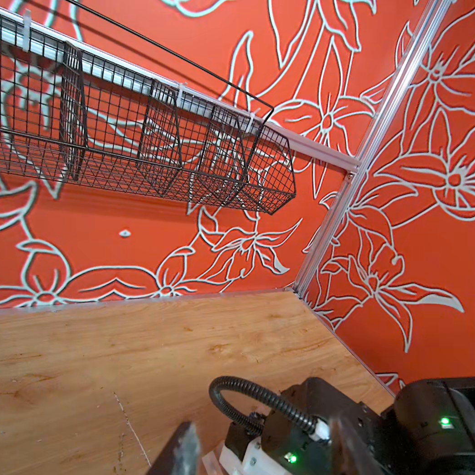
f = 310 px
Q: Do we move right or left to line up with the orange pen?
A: left
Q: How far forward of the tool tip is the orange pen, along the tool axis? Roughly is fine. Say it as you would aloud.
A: eight inches
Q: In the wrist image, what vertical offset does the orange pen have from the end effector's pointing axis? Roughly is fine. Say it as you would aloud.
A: down by thirteen inches
